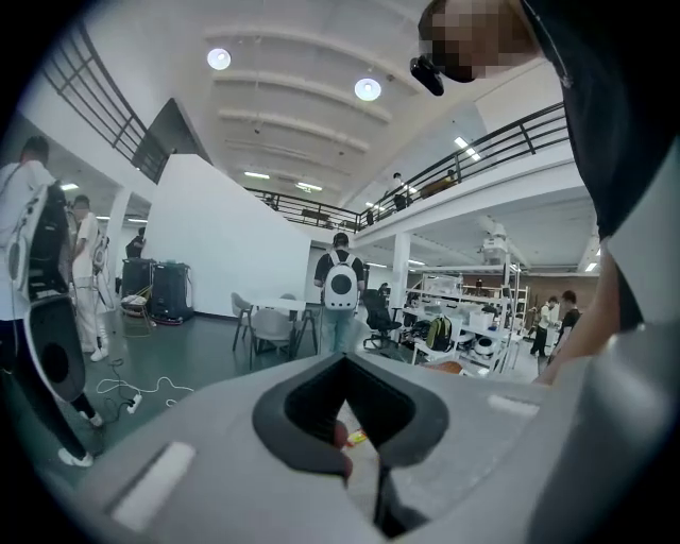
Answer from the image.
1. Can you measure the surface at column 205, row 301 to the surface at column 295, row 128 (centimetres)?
525.1 cm
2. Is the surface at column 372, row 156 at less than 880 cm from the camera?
yes
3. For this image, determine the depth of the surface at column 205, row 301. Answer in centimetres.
260.5 cm
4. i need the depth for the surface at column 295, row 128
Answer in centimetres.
376.8 cm
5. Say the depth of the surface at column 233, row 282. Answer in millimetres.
2806 mm
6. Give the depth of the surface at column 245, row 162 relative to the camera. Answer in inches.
205.0 in
